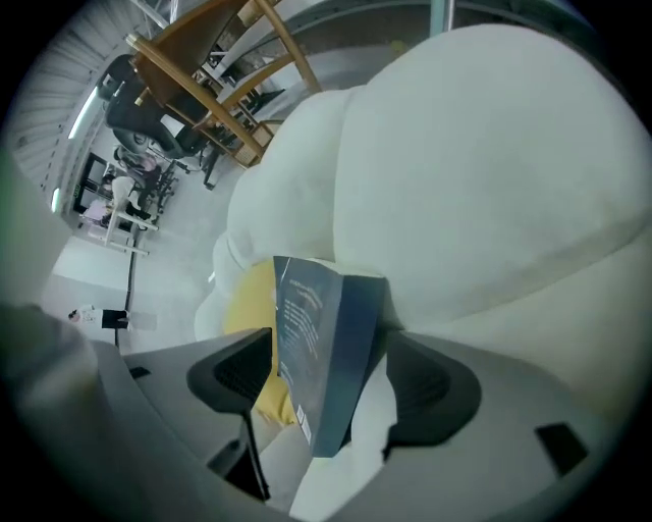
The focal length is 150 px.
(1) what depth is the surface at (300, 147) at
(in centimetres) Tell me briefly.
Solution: In camera coordinates, the surface at (300, 147) has a depth of 16.7 cm.
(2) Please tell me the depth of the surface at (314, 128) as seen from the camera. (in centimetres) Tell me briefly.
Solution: The depth of the surface at (314, 128) is 14.9 cm.
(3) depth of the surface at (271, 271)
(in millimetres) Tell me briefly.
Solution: Looking through the camera, the surface at (271, 271) is about 308 mm away.
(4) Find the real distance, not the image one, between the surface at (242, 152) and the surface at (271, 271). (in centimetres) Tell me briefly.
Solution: distance from the surface at (242, 152) to the surface at (271, 271) is roughly 84.9 cm
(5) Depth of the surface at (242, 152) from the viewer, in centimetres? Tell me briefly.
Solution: The surface at (242, 152) is at a depth of 72.2 cm.
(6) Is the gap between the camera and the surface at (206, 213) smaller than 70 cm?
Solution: nope
